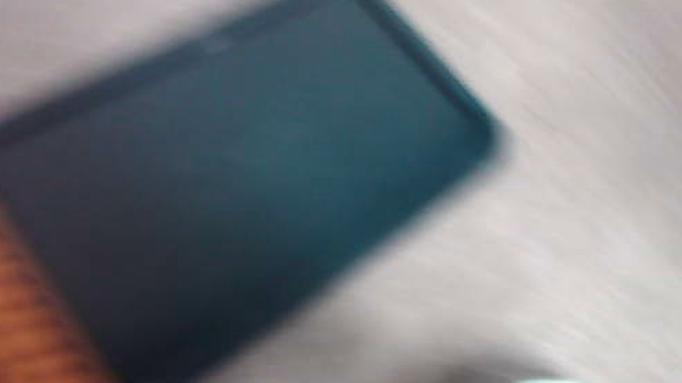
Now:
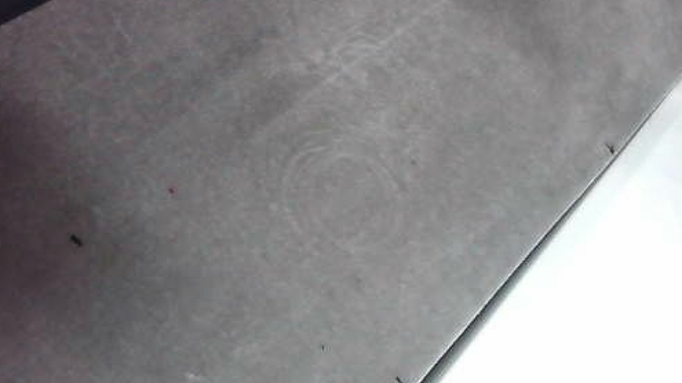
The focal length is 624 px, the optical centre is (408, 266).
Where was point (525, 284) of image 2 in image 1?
out of view
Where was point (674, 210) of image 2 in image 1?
out of view
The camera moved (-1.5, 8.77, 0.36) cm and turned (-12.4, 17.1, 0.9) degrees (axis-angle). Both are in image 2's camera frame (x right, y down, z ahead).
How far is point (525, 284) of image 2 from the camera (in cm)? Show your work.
Match in image 1: out of view, so can't triangulate
Depth ≈ 36.2 cm
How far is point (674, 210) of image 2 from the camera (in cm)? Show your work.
Match in image 1: out of view, so can't triangulate
Depth ≈ 43.5 cm
